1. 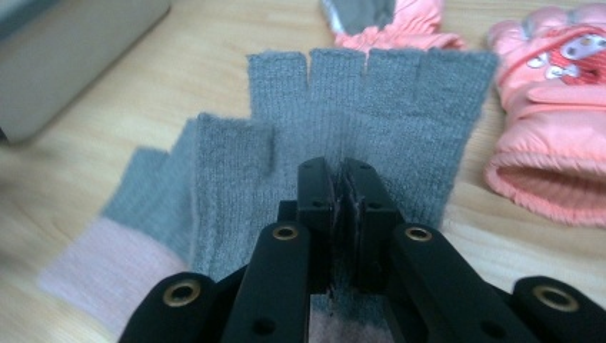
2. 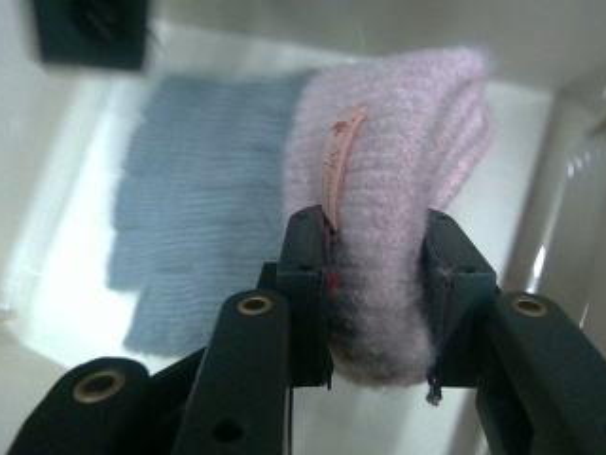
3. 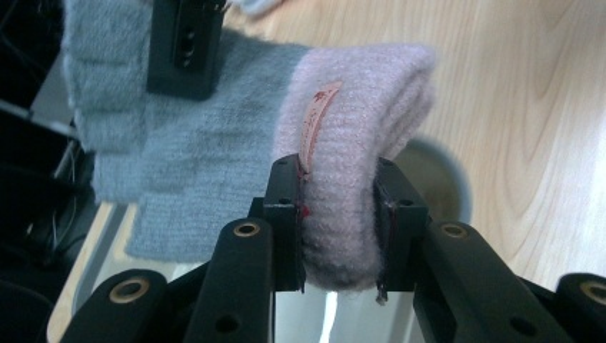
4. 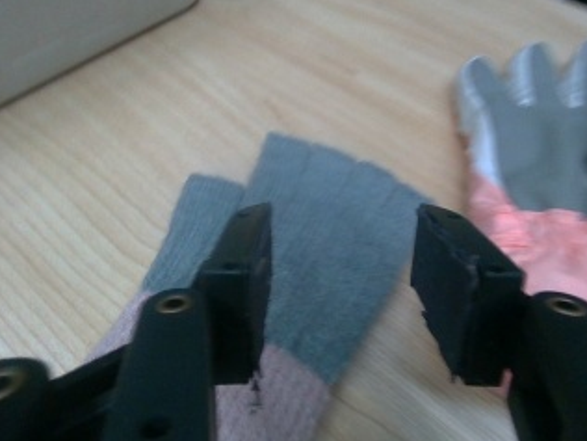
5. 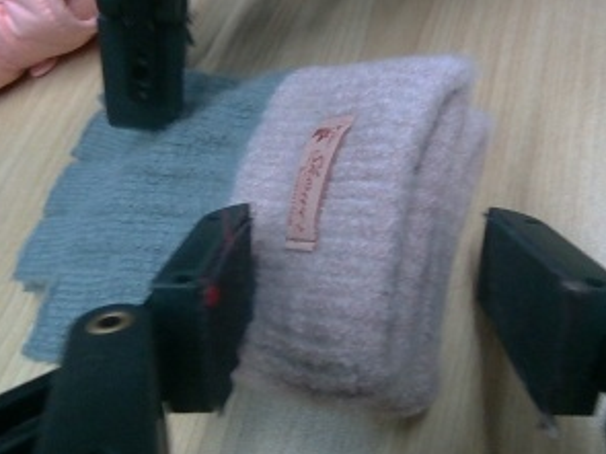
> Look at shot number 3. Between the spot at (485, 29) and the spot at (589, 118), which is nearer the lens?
I'd say the spot at (589, 118).
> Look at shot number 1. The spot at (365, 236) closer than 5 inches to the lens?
Yep.
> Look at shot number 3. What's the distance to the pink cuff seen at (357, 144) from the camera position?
It's roughly 3.7 inches from the lens.
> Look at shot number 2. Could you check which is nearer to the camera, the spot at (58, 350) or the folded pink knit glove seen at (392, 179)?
The folded pink knit glove seen at (392, 179), by the look of it.
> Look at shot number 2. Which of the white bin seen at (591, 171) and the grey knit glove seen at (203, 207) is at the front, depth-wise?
I'd say the white bin.
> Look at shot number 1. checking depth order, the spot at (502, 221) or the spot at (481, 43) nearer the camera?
The closer one is the spot at (502, 221).
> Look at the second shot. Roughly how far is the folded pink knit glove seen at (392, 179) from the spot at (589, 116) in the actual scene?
Close to 4.1 inches.
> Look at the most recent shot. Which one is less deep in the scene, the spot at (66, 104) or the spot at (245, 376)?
That would be the spot at (245, 376).
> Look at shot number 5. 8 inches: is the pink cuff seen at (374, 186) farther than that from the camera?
Nope.
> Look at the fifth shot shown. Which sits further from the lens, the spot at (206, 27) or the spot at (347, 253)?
The spot at (206, 27) is the farther one.
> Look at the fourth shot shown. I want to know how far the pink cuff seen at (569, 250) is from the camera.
That's 5.5 inches.
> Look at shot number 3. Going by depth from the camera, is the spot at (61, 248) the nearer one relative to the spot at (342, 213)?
Nope.
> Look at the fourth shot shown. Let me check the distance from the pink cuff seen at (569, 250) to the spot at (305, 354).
They're about 4.0 inches apart.
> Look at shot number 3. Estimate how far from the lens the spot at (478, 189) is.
Around 8.7 inches.
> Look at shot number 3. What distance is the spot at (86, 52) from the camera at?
5.4 inches, roughly.
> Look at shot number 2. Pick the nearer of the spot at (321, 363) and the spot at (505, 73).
The spot at (321, 363) is closest.
